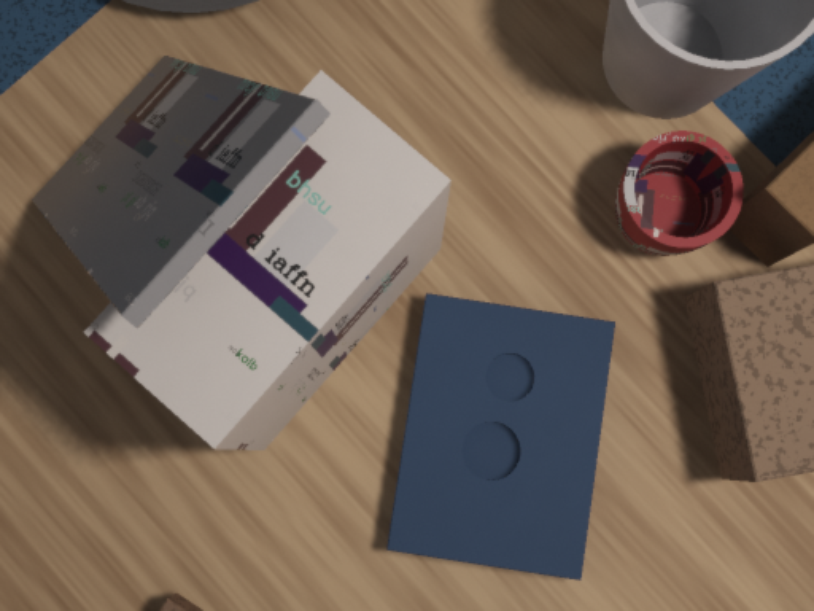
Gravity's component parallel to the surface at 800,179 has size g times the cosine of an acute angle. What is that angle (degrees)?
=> 90
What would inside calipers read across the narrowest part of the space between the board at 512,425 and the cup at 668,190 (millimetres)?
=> 34
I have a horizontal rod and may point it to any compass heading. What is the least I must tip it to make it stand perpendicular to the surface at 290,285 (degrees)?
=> 90
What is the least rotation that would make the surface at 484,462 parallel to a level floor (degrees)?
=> 0
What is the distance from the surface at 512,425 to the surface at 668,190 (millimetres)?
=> 128
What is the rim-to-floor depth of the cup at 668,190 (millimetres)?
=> 42
